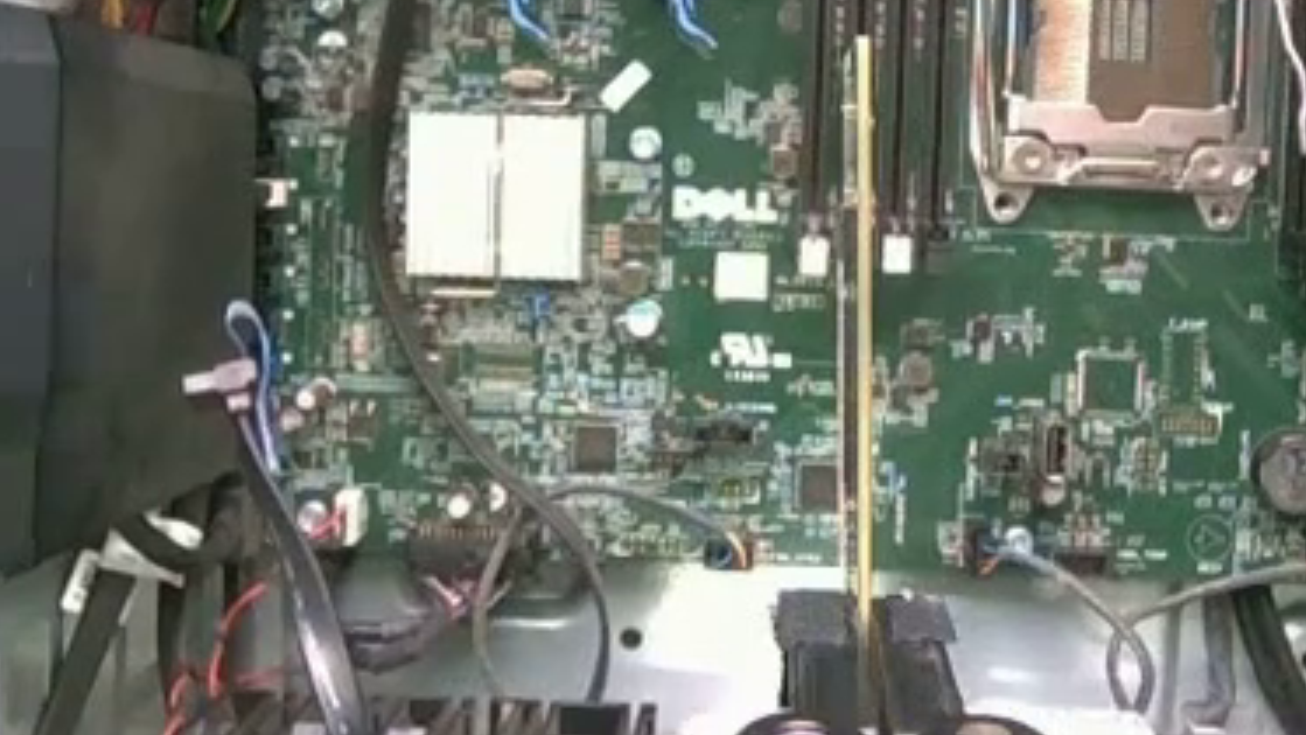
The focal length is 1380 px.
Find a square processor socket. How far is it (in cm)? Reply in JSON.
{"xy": [1118, 36], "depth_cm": 35.2}
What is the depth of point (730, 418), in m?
0.356
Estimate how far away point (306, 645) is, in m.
0.254
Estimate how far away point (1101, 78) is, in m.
0.352
